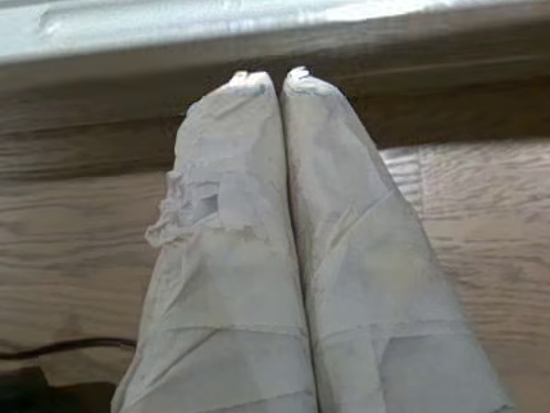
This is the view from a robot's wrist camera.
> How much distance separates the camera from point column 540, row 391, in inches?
Around 33 inches.
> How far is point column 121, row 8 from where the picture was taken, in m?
About 0.26 metres from the camera.
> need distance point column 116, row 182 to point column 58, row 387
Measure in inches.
It comes to 9 inches.
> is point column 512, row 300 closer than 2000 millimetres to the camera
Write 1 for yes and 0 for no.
1
